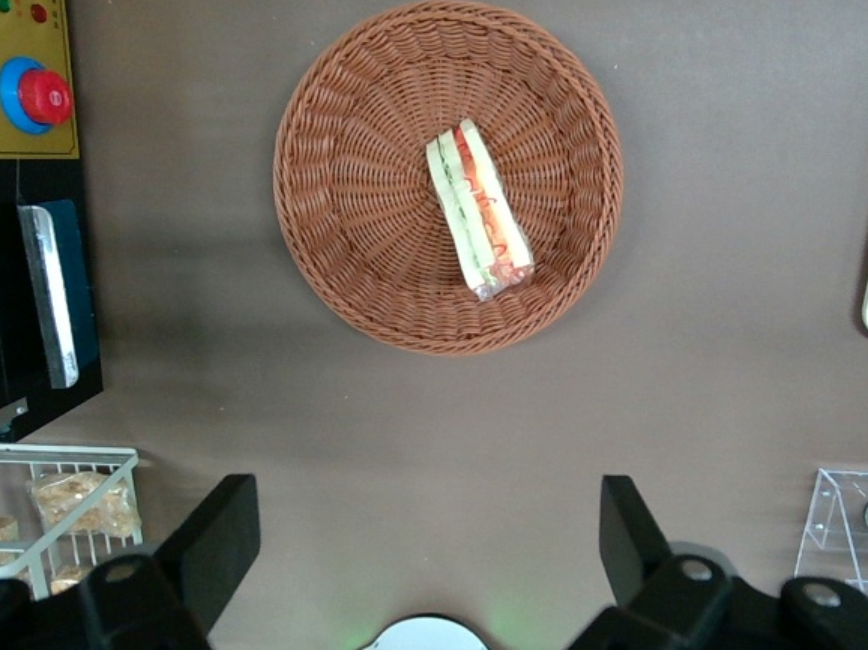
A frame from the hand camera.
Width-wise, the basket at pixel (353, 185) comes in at 11.6 inches.
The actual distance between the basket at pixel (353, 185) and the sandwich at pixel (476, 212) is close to 5.6 inches.
